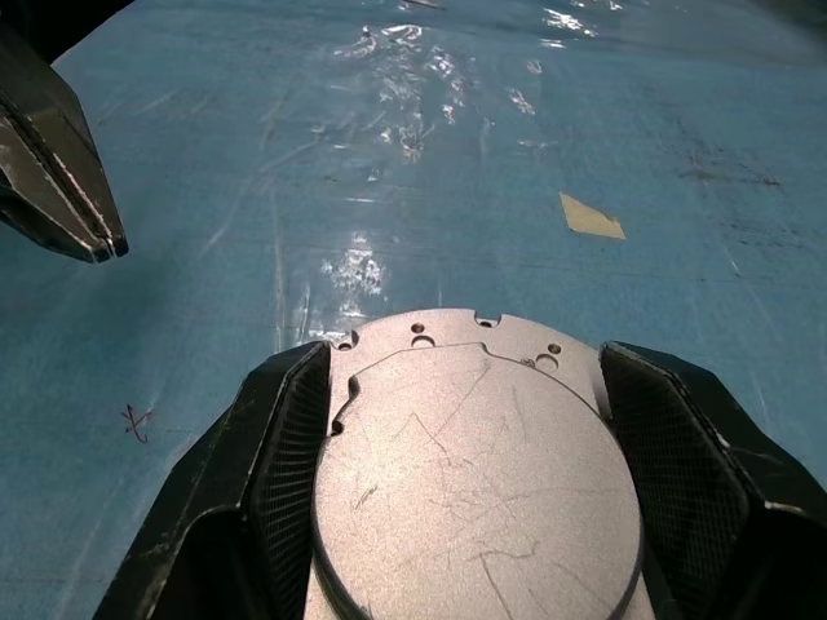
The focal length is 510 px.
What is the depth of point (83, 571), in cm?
11.4
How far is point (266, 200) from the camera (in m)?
0.210
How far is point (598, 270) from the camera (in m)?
0.200
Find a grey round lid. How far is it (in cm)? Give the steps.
Location: (474, 490)
Edges: (317, 481), (631, 481)
Apparent size = 631 - 317 = 314 px
Physical size ~ 5.0 cm
Distance from the camera = focal length * physical size / apparent size = 510 * 5.0 / 314 = 8.1 cm
